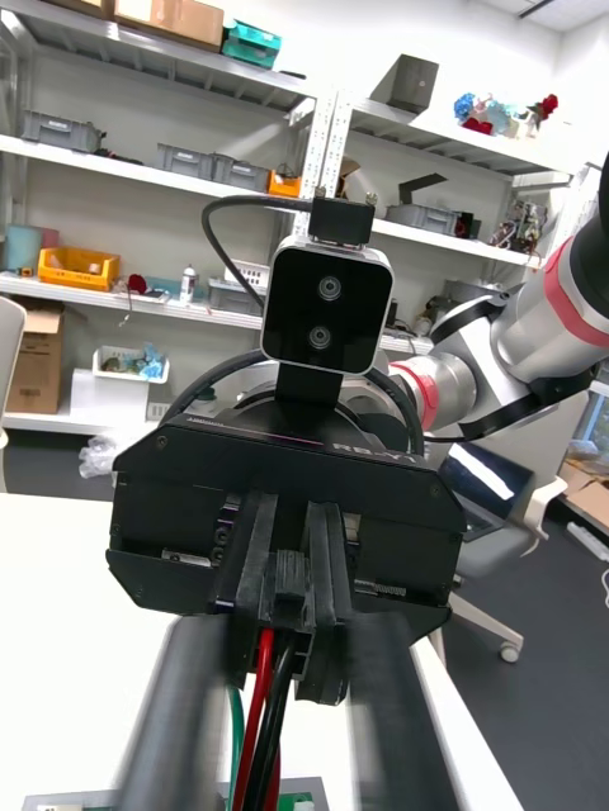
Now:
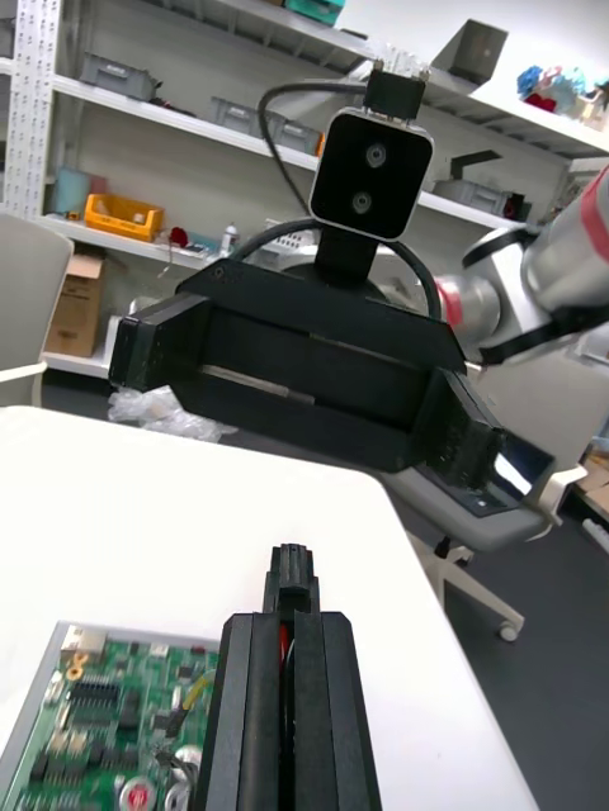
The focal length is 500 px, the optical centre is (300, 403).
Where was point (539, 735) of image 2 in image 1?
[554, 761]
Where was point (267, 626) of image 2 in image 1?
on the gripper
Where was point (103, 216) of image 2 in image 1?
[57, 269]
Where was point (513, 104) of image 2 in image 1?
[452, 129]
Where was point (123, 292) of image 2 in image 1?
[85, 342]
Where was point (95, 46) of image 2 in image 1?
[36, 103]
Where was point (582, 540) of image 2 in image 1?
[568, 544]
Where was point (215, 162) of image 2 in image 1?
[167, 206]
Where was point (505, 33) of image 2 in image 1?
[436, 65]
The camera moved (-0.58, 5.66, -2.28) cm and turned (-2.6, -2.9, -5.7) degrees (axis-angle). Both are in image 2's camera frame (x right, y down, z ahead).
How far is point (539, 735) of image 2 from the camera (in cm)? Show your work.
Same point in image 1: (554, 761)
Lens distortion: too large to triangulate
Depth ≈ 143.6 cm
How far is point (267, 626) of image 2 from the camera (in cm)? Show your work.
Same point in image 1: it moves with the camera, so can't triangulate
Depth ≈ 10.3 cm
